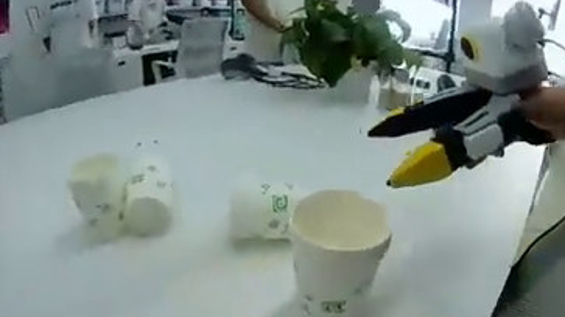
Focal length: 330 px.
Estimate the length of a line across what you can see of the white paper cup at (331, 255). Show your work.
Real span: about 5.9 cm
Edge pixels: (294, 255), (383, 255)
Span in pixels = 383 - 294 = 89 px
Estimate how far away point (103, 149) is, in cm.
53.7
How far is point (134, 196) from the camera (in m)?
0.32
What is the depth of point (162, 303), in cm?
25.8
